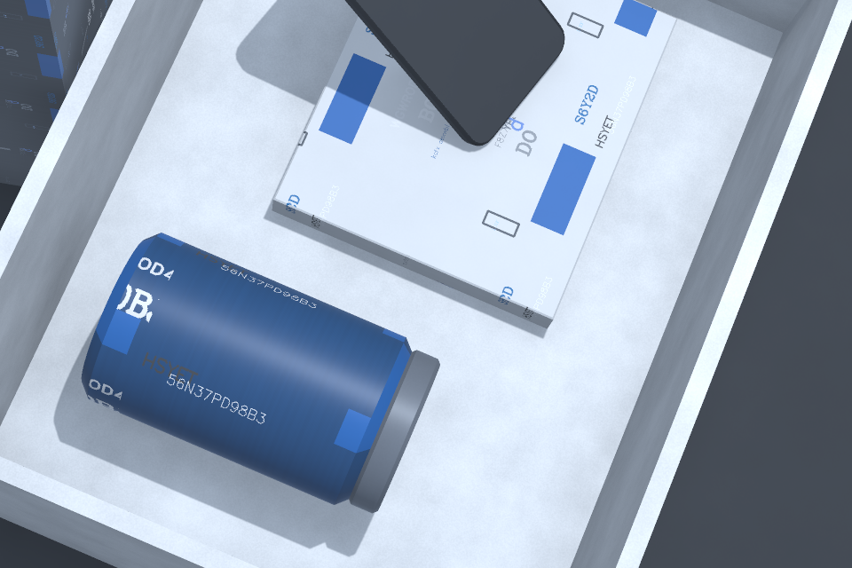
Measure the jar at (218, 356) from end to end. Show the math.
True size: about 15.1 cm
Endpoints: (105, 307), (409, 438)
Size in pixels = sqrt((409 - 105)^2 + (438 - 307)^2) = 331 px
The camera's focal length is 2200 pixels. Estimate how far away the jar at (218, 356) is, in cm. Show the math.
Depth = focal length * true size / size in pixels = 2200 * 15.1 / 331 = 100.4 cm
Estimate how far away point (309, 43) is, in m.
1.13
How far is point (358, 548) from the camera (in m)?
1.07
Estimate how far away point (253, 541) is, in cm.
106.6
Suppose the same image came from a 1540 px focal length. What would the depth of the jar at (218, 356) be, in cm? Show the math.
Depth = focal length * true size / size in pixels = 1540 * 15.1 / 331 = 70.3 cm
